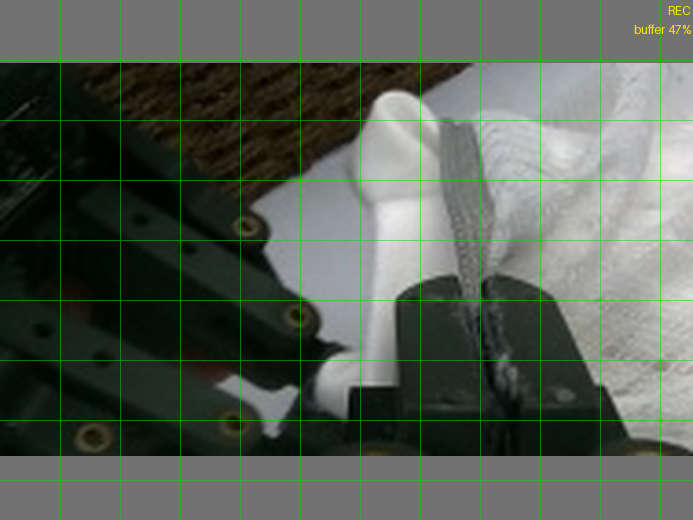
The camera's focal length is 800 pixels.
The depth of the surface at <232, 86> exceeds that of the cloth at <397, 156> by 151 millimeters.
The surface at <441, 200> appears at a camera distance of 142 millimeters.
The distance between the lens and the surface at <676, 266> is 170 millimeters.
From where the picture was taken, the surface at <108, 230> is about 150 millimeters away.
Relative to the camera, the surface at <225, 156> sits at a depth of 314 millimeters.
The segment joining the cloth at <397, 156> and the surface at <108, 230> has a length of 54 millimeters.
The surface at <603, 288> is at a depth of 164 millimeters.
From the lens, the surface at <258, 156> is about 321 millimeters away.
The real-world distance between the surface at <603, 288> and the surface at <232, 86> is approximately 179 millimeters.
